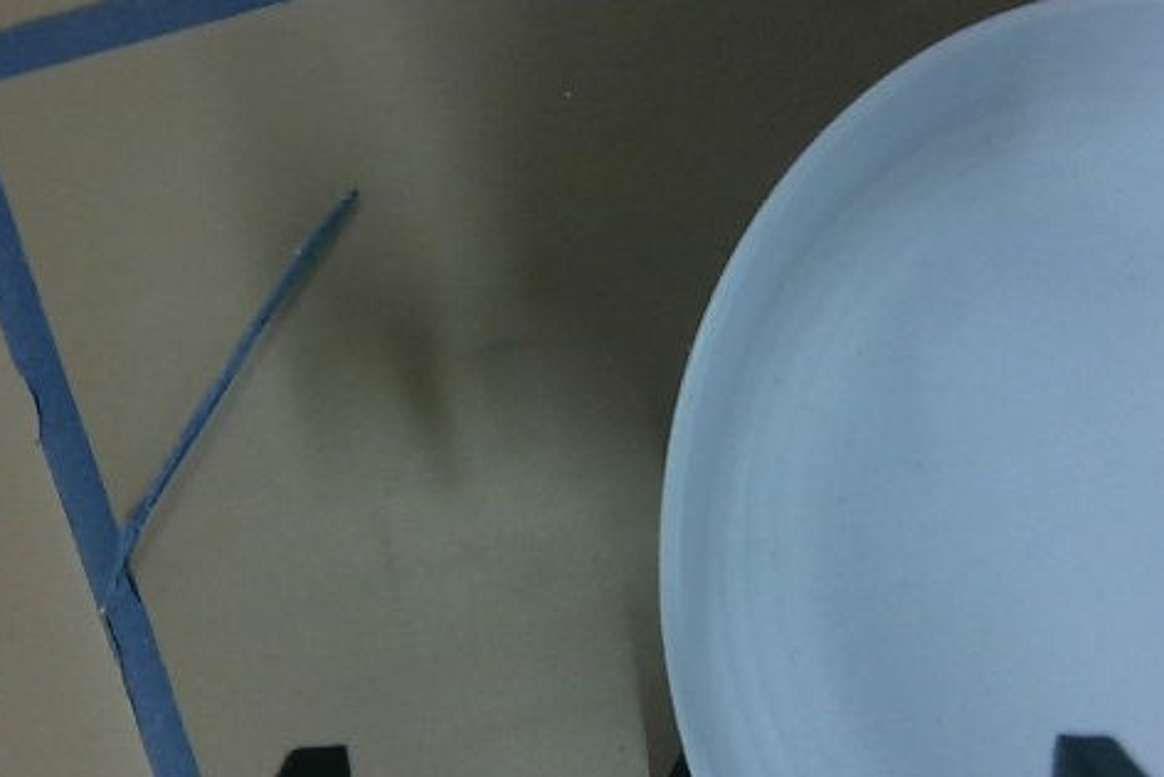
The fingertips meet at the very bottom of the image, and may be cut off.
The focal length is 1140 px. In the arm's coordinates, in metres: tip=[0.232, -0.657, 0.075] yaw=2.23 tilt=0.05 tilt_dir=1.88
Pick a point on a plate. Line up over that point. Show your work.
Plate: at (1044, 504)
Going straight down, the gripper lands at: (648, 595)
Error right in the picture ≈ 0.074 m
Error up in the picture ≈ 0.022 m
Picture right, in the arm's axes = (cos(yaw), sin(yaw)) = (cos(2.23), sin(2.23)) = (-0.612, 0.790)
Picture up, in the arm's axes = (-sin(yaw), cos(yaw)) = (-0.790, -0.612)
Move = error right * picture right + error up * picture up = 0.074 * (-0.612, 0.790) + 0.022 * (-0.790, -0.612) = (-0.063, 0.045) m
New position = tip + move = (0.232, -0.657) + (-0.063, 0.045) = (0.169, -0.612) m
Length of the move = sqrt((-0.063)^2 + 0.045^2) = 0.077 m
Lined up before the move (within 0.02 m)? 0.077 >= 0.02, so no
